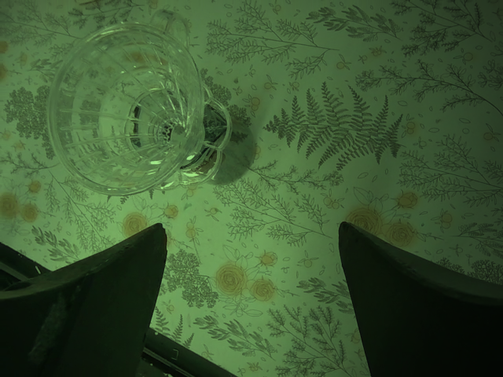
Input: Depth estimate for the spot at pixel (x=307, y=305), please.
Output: around 36.5 centimetres
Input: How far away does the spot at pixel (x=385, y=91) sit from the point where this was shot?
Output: around 34.9 centimetres
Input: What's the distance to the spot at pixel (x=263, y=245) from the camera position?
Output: around 37.6 centimetres
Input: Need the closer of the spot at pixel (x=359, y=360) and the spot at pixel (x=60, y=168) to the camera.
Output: the spot at pixel (x=359, y=360)
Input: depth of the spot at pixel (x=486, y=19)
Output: around 32.9 centimetres
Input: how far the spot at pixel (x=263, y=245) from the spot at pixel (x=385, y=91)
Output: around 22.9 centimetres
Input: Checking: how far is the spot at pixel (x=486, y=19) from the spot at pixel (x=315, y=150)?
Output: around 22.7 centimetres
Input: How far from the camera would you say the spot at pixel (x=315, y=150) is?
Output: around 36.5 centimetres
